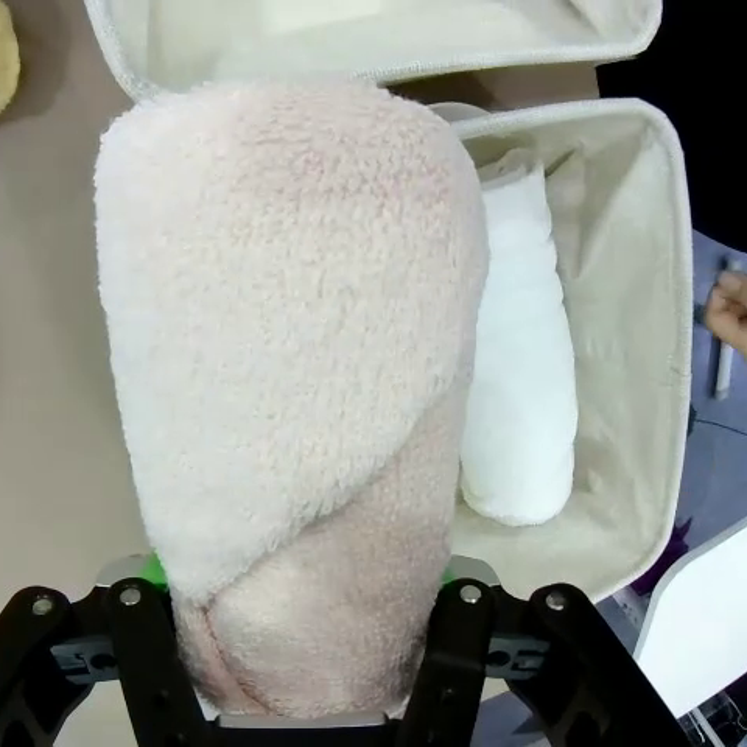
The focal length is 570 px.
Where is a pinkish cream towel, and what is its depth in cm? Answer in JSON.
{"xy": [293, 256], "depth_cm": 7.4}
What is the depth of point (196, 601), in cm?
9.6
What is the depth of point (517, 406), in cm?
30.9
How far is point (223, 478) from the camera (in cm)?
8.6
